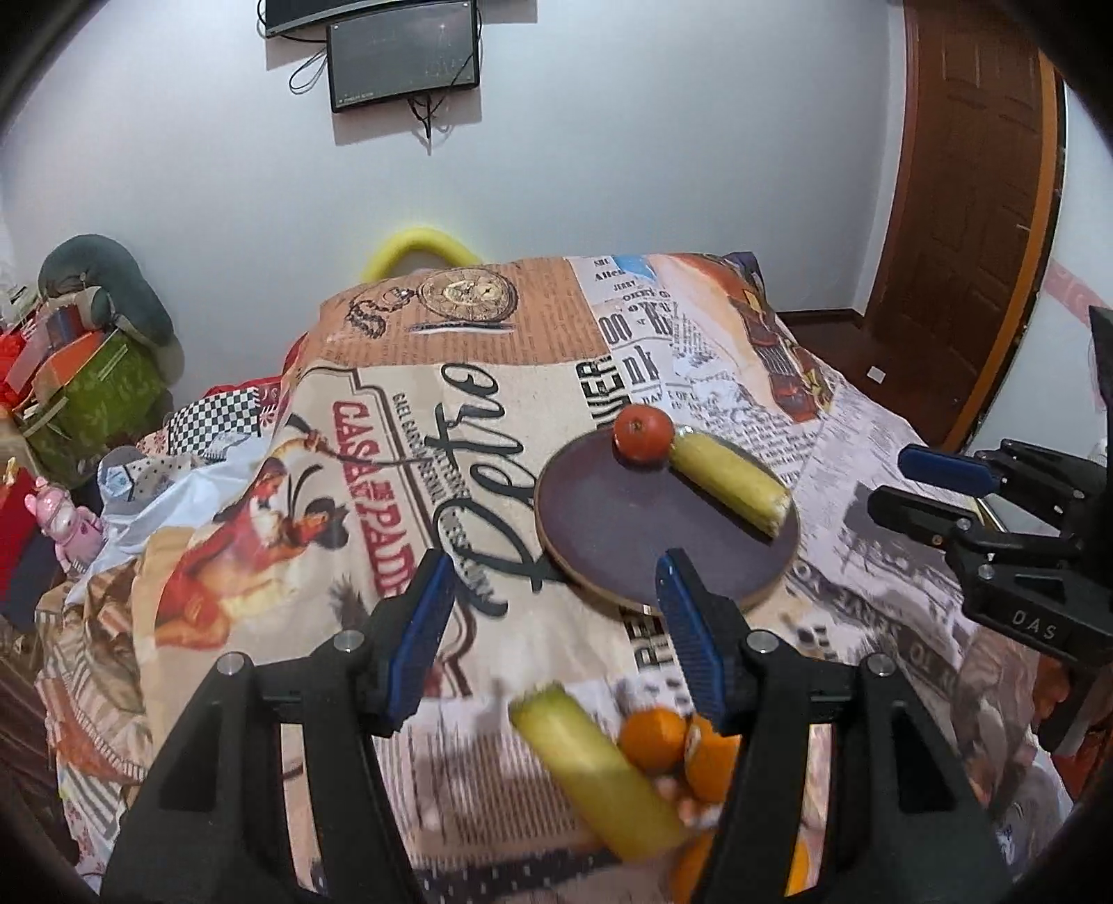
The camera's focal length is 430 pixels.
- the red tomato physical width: 5 cm
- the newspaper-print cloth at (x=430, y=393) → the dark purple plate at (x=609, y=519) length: 22 cm
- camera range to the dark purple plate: 30 cm
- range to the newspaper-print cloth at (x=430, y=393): 41 cm
